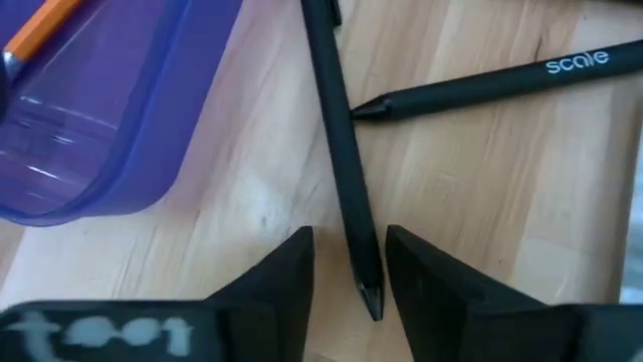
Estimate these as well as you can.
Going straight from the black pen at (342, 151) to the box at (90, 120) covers 4 inches.
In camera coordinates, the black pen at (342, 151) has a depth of 4 inches.
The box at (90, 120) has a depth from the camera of 5 inches.
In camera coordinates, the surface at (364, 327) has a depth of 4 inches.
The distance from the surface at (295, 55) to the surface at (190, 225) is 3 inches.
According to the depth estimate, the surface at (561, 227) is 4 inches from the camera.
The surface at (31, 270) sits 5 inches from the camera.
